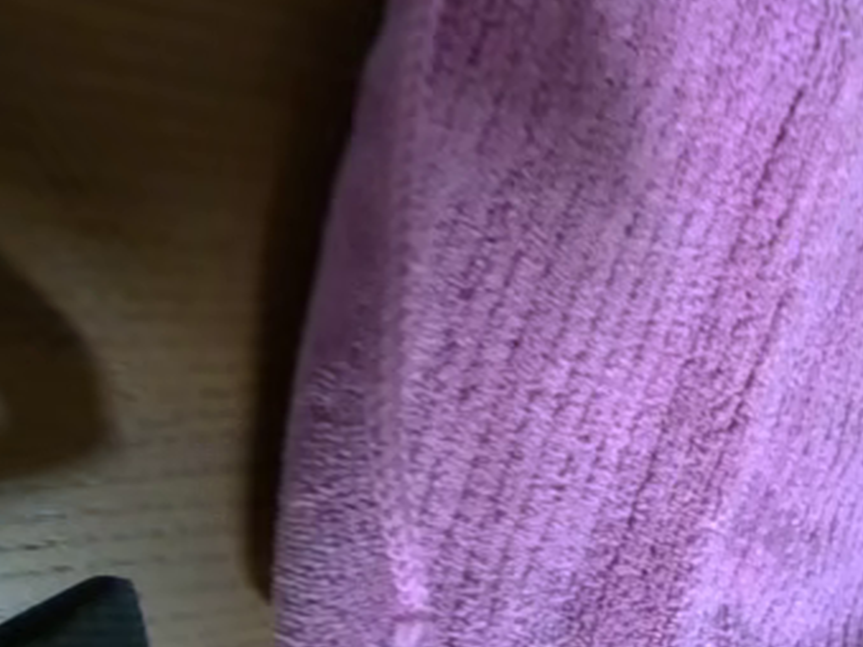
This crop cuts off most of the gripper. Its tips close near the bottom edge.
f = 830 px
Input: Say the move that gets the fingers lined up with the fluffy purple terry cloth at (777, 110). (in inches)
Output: Right by 2.2 inches, up by 1.5 inches.
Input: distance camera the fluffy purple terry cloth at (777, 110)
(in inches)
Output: 6.9 inches.
